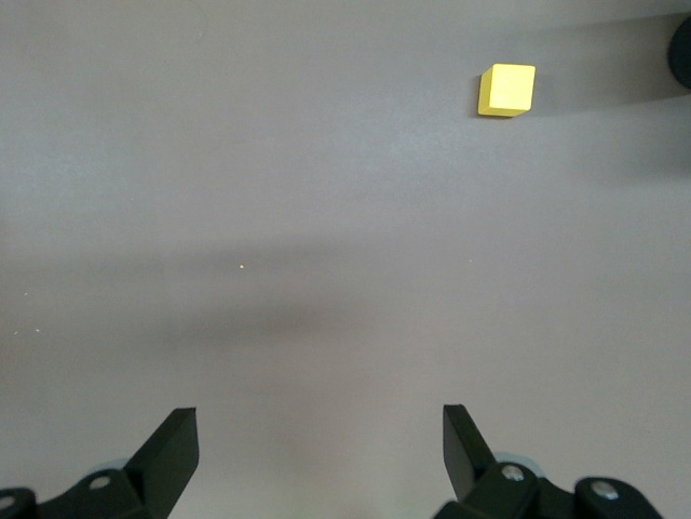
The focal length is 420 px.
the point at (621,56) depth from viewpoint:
52 cm.
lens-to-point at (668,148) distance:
53 cm.
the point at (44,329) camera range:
59 cm.
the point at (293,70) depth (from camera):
53 cm.
